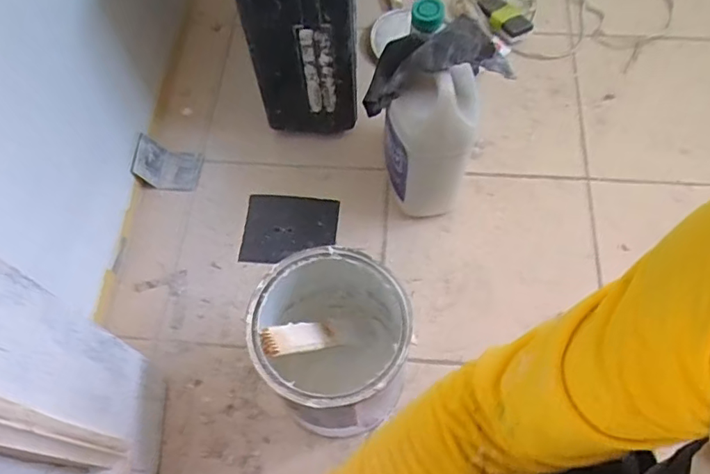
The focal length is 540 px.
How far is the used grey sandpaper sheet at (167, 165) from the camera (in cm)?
84.6
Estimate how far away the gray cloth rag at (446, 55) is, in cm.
65.9
